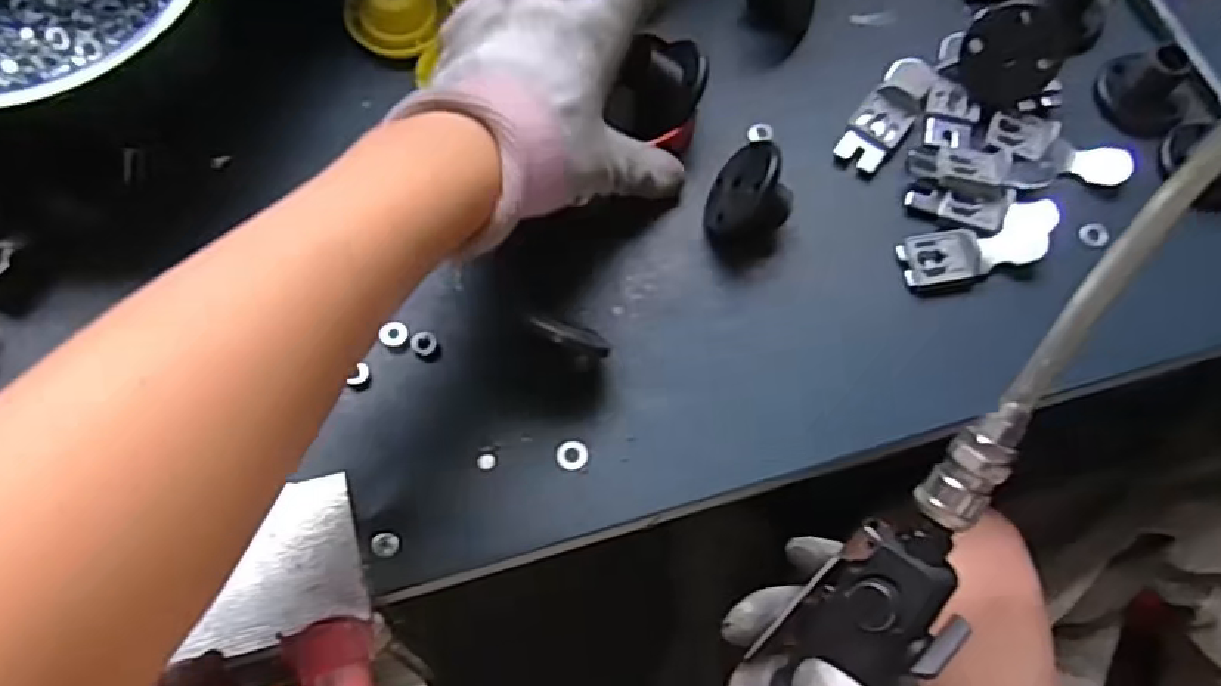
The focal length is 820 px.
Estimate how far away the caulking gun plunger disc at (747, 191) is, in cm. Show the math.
Edges: (750, 140), (750, 256)
True span ≈ 5.1 cm
Apparent span = 256 − 140 = 116 px
Depth = focal length × true span / apparent span = 820 × 5.1 / 116 = 36.1 cm
